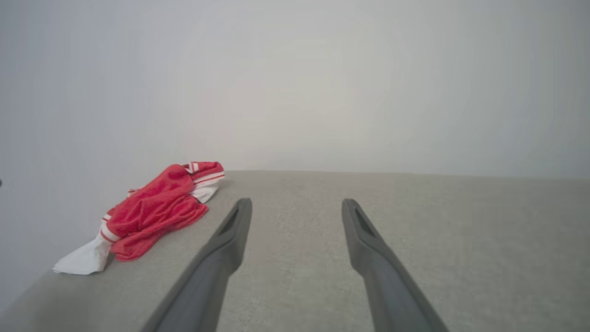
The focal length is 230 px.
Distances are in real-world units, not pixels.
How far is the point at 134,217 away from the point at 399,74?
1.887 ft

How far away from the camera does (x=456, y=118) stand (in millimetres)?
480

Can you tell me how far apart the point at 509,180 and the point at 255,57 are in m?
0.58

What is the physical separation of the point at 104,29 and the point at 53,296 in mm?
732

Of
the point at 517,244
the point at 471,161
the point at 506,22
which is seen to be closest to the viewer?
the point at 517,244

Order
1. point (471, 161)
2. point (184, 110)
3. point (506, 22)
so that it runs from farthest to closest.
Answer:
point (184, 110)
point (471, 161)
point (506, 22)

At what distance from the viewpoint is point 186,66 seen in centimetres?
66.5

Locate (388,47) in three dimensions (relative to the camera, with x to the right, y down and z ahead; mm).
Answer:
(197, -248, 473)

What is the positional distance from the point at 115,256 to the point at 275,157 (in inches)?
17.64

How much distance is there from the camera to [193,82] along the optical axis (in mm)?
681

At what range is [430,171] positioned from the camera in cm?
54.6

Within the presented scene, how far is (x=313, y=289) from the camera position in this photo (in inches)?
8.99

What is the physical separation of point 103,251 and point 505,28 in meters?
0.78

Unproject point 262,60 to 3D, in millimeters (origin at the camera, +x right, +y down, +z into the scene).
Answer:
(-83, -272, 587)

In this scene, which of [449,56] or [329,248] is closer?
[329,248]

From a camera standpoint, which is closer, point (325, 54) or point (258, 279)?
point (258, 279)

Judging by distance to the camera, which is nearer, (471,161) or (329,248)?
(329,248)

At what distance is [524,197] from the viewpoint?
28.1 centimetres

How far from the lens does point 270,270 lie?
26.2 centimetres

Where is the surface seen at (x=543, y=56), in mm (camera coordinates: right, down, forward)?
(443, -196, 379)

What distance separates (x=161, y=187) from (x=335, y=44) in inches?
18.38

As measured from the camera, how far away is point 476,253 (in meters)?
0.22

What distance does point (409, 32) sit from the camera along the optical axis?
0.45 metres
